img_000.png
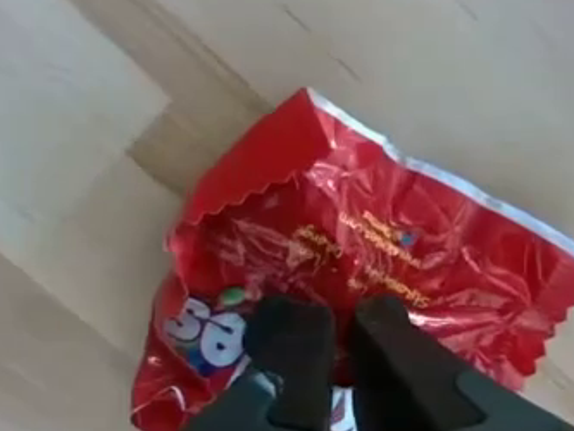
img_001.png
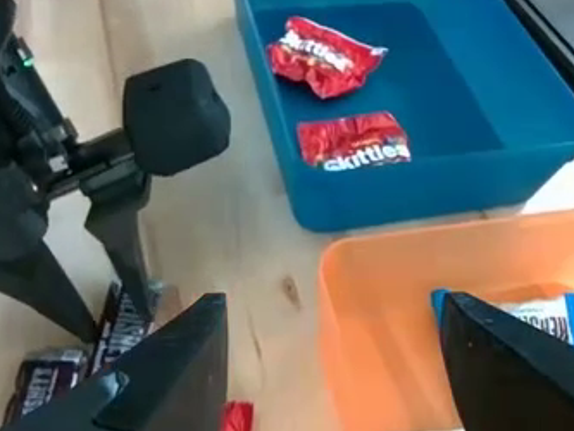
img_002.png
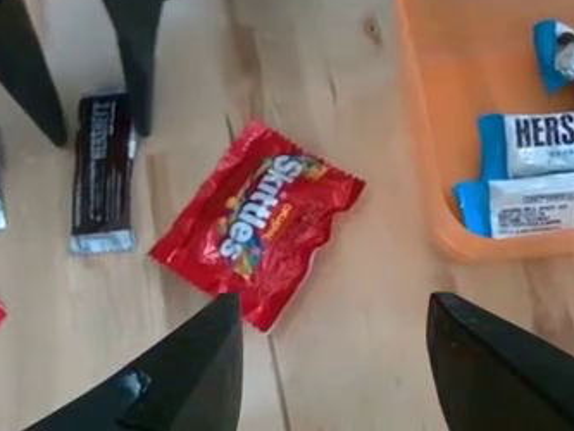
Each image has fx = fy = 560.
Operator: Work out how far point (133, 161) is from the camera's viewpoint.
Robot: 27.5cm
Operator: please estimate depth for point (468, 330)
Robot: 8.9cm
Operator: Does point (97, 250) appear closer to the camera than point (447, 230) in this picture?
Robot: no
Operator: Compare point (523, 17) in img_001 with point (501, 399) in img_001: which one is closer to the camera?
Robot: point (501, 399) in img_001
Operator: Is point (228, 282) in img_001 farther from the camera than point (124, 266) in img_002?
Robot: yes
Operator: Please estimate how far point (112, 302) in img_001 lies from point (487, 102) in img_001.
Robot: 30.4cm
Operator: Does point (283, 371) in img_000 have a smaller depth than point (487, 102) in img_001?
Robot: yes
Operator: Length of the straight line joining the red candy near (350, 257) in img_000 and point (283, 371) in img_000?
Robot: 2.9cm
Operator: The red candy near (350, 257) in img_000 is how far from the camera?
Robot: 9.6cm
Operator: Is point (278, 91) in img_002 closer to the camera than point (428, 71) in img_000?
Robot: no
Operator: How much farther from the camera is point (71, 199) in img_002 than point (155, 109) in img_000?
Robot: 18.2cm
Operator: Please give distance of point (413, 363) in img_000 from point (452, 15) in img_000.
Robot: 5.7cm
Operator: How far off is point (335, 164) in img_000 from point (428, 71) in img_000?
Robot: 2.3cm
